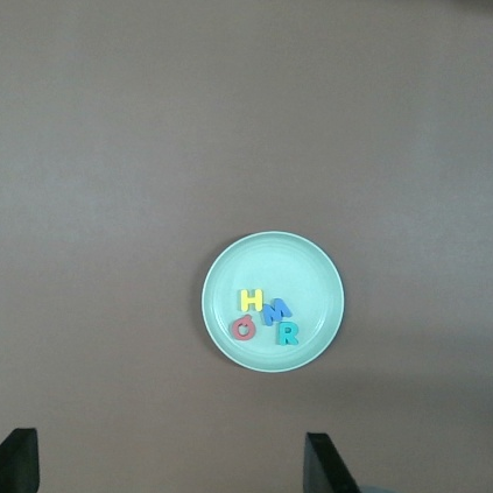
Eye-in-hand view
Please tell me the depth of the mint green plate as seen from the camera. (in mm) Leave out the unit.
651
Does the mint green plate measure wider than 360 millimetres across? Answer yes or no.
no
